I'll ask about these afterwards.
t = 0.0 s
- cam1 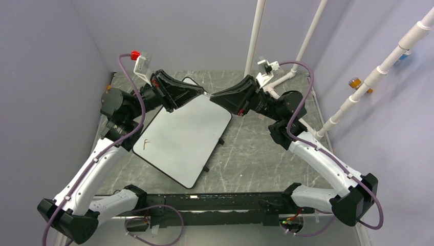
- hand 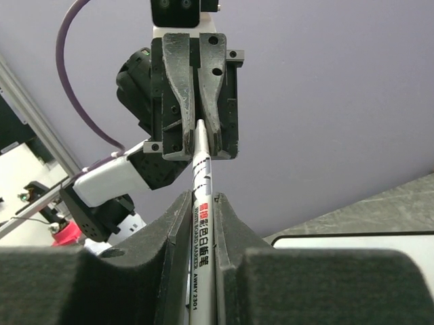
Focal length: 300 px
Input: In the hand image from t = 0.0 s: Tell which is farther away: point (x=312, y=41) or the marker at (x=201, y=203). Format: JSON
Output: {"result": "point (x=312, y=41)"}
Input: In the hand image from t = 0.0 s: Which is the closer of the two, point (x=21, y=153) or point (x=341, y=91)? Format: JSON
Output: {"result": "point (x=341, y=91)"}
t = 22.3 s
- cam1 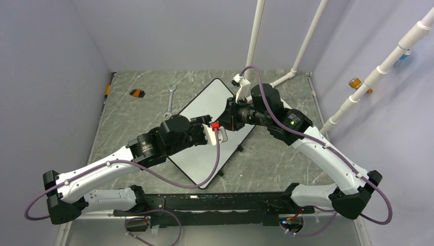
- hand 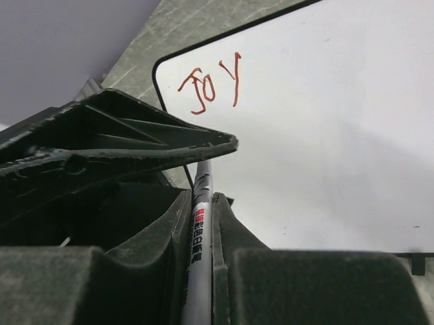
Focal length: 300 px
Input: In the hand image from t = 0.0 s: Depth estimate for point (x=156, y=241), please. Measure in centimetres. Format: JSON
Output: {"result_cm": 8.3}
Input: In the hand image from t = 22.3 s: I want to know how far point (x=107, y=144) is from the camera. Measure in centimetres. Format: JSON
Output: {"result_cm": 14.1}
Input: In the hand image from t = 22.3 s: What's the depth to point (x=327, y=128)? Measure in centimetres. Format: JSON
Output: {"result_cm": 31.8}
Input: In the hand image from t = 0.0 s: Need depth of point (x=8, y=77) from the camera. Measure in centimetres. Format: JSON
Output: {"result_cm": 67.9}
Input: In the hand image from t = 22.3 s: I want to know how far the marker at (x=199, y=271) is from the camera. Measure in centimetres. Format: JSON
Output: {"result_cm": 9.1}
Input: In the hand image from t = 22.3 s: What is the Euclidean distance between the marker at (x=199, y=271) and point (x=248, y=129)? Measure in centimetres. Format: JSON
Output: {"result_cm": 27.7}
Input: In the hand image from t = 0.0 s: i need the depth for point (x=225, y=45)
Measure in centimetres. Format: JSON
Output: {"result_cm": 23.6}
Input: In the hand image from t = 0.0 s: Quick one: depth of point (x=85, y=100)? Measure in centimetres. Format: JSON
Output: {"result_cm": 71.9}
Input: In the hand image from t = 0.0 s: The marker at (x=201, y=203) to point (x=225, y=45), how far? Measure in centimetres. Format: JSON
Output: {"result_cm": 15.6}
